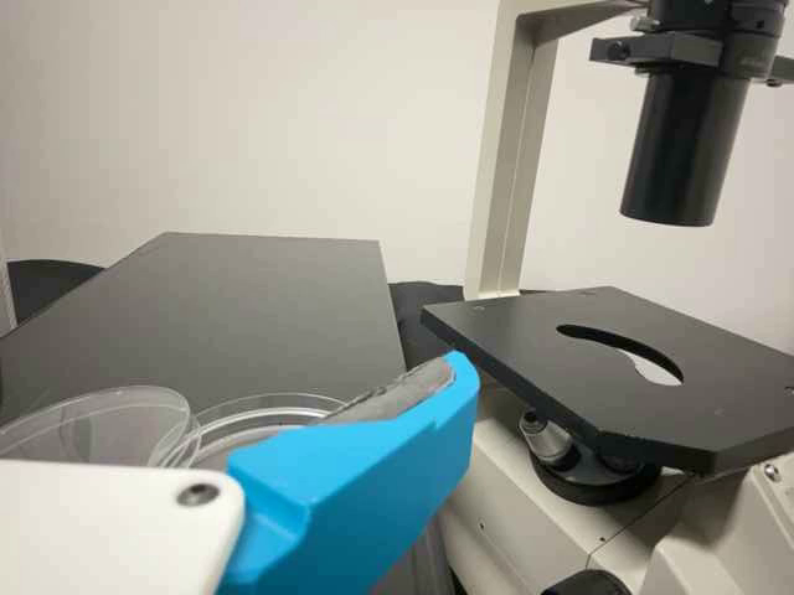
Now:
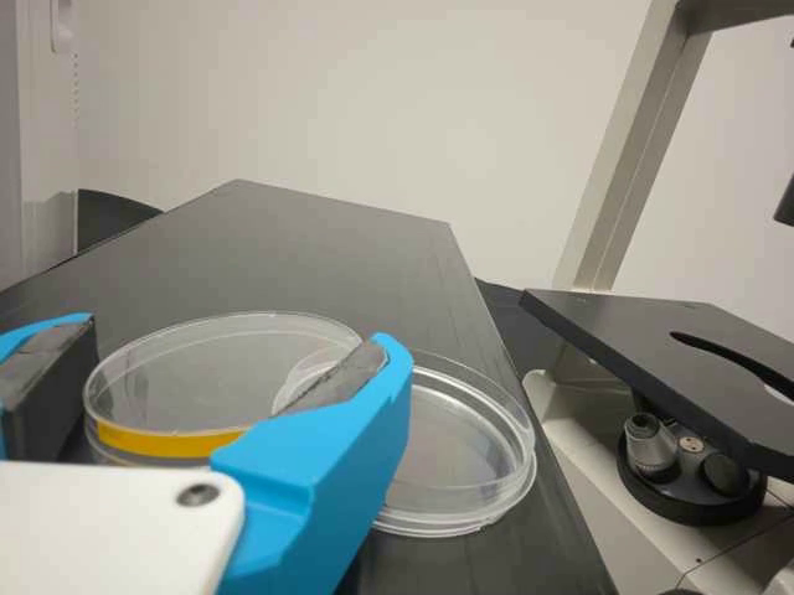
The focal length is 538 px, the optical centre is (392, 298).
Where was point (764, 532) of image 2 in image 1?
[662, 501]
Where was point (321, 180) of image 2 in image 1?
[264, 213]
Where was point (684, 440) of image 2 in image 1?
hidden
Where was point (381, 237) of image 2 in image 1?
[304, 270]
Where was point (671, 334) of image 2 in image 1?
[558, 327]
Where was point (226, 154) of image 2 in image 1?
[165, 202]
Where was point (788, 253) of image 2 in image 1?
[721, 211]
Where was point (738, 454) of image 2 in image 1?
[591, 441]
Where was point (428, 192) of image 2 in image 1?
[370, 208]
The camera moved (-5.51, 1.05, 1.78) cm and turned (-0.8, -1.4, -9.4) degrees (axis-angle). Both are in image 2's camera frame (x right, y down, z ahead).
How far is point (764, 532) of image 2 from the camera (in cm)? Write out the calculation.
In image 1: (662, 501)
Lens distortion: small
Corrected for the turn = (662, 501) rotated by (0.8, 1.4, 9.4) degrees = (640, 537)
Disparity in x = 640 - 764 = -124 px
Pixels from centre = 640 - 392 = 248 px
Depth = (focal length * move right - pixels from centre * move ahead) / disparity = (538 * (-5.51) - 248 * 1.78) / (-124) = (-2964.38 - 441.44) / (-124) = -3405.82 / (-124) = 27.5 cm
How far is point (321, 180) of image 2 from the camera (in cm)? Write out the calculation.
In image 1: (264, 213)
Lens distortion: small
Corrected for the turn = (264, 213) rotated by (0.8, 1.4, 9.4) degrees = (294, 187)
Disparity in x = 294 - 321 = -27 px
Pixels from centre = 294 - 392 = -98 px
Depth = (focal length * move right - pixels from centre * move ahead) / disparity = (538 * (-5.51) - (-98) * 1.78) / (-27) = (-2964.38 - (-174.44)) / (-27) = -2789.94 / (-27) = 103.3 cm
